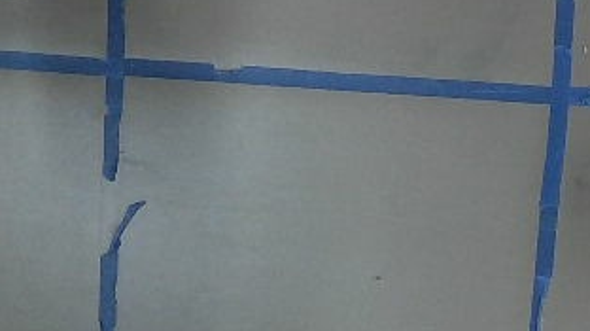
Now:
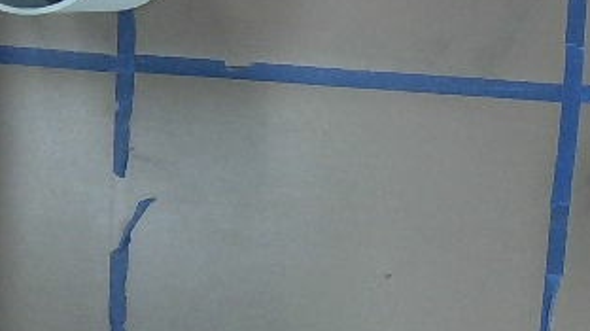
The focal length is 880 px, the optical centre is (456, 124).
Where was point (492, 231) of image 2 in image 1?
[481, 233]
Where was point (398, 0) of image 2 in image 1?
[387, 3]
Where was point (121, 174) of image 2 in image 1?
[111, 178]
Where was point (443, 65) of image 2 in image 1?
[432, 67]
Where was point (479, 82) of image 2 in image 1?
[468, 84]
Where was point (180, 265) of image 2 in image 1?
[170, 269]
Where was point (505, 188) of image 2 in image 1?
[495, 190]
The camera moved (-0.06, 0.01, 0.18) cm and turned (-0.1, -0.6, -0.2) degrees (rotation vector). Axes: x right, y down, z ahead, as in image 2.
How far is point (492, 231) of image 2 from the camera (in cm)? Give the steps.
In image 1: (481, 233)
Lens distortion: small
Without the rotation = (481, 233) rotated by (0.1, 0.6, 0.2) degrees = (490, 232)
Shift in x = 490 - 492 = -2 px, too small to triangulate
Estimated depth ≈ 49.1 cm
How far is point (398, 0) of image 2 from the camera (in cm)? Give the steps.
In image 1: (387, 3)
Lens distortion: small
Without the rotation = (387, 3) rotated by (0.1, 0.6, 0.2) degrees = (397, 1)
Shift in x = 397 - 398 = -1 px, too small to triangulate
Estimated depth ≈ 47.7 cm
